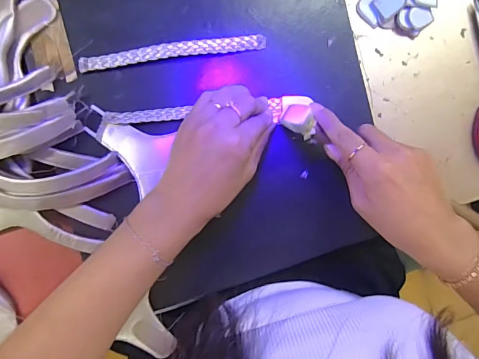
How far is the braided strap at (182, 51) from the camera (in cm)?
36.5
